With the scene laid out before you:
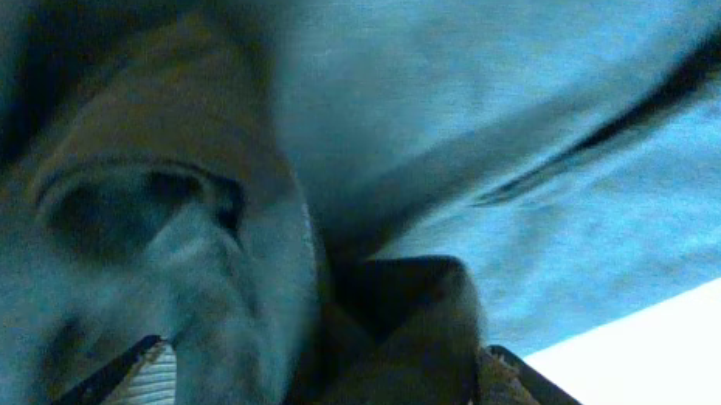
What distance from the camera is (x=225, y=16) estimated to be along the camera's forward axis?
12.2cm

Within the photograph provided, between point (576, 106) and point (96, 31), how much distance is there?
0.446ft

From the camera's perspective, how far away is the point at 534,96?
152mm

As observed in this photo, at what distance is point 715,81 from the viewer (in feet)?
0.52

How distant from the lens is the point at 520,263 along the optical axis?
0.608ft

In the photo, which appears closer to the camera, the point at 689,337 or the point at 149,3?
the point at 149,3

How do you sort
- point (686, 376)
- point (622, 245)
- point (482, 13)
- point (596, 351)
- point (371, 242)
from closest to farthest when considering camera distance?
point (482, 13)
point (371, 242)
point (622, 245)
point (596, 351)
point (686, 376)

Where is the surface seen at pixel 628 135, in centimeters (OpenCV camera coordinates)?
(8.5, -2.1, 16.4)

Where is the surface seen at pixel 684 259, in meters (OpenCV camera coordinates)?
(0.128, 0.023, 0.208)

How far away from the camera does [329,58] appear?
13.4 centimetres

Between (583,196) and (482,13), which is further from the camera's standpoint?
(583,196)

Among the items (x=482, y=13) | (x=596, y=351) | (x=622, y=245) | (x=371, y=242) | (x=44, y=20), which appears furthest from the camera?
(x=596, y=351)

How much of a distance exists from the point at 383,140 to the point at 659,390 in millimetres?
203

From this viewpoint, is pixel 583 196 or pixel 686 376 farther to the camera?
pixel 686 376

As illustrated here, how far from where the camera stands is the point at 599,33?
145 mm

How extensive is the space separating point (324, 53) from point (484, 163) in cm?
6.1

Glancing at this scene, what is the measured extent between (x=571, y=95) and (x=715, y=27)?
47 mm

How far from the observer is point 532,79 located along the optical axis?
0.15m

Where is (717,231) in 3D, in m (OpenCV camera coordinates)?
(0.137, 0.011, 0.202)

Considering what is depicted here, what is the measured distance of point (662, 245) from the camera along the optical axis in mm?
199

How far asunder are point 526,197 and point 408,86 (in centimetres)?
5.8

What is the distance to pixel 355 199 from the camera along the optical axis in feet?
0.52
